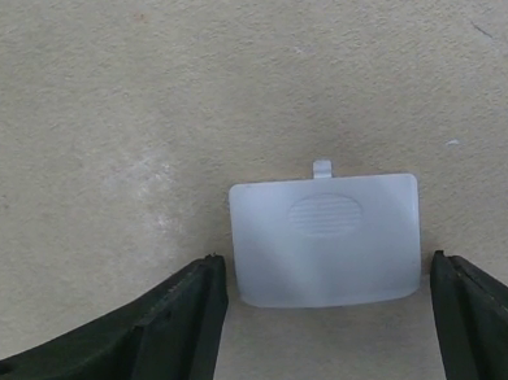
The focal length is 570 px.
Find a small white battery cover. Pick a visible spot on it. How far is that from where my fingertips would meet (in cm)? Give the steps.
Where the fingertips would meet: at (329, 255), depth ≈ 14.8 cm
Small white battery cover: at (328, 235), depth ≈ 14.8 cm
Ahead = object depth - fingertip depth = 14.8 - 14.8 = 0.0 cm
Right of the fingertips ≈ 0.0 cm
Down from the fingertips ≈ -0.5 cm
Total distance = sqrt(ahead^2 + right^2 + down^2) = sqrt(0.0^2 + 0.0^2 + (-0.5)^2) = 0.5 cm
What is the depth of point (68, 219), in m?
0.148
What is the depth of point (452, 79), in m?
0.144
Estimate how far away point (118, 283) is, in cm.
15.3
